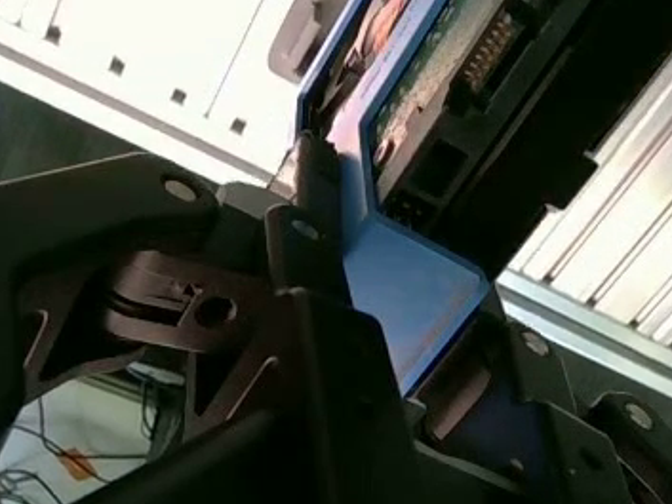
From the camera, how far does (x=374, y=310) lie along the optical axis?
0.133m

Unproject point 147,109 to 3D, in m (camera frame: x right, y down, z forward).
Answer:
(-0.116, -0.088, 0.465)

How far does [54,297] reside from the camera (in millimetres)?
91

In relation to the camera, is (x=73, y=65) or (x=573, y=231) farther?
(x=573, y=231)

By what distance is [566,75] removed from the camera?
117 mm

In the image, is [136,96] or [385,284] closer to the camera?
[385,284]

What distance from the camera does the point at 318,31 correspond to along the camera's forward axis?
0.433m

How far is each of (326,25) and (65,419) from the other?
124.8cm

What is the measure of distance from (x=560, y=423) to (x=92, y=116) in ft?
1.375

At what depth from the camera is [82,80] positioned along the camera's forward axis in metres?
0.456

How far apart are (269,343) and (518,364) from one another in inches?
1.70

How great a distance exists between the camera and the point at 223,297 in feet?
0.357

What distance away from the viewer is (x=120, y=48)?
17.55 inches

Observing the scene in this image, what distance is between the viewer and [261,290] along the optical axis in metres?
0.109

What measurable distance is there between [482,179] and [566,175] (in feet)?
0.044

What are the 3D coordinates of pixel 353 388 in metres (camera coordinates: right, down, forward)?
(0.002, 0.015, 0.085)

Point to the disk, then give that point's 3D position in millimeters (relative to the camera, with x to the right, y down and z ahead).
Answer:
(482,35), at (23, -34, 120)

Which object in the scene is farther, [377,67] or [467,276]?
[377,67]
